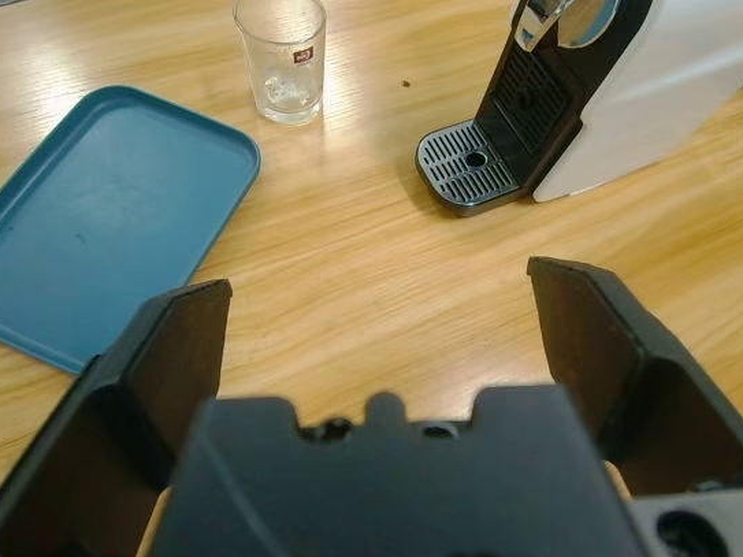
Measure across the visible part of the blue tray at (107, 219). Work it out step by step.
True size ≈ 24.0 cm
Edge pixels: (1, 341), (197, 114)
Apparent size = √((197 − 1)² + (341 − 114)²) = 300 px
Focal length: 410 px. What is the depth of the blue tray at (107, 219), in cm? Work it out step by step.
Depth = focal length × true size ÷ apparent size = 410 × 24.0 ÷ 300 = 32.8 cm
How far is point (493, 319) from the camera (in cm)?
34.2
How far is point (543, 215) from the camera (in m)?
0.386
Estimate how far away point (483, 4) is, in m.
0.482
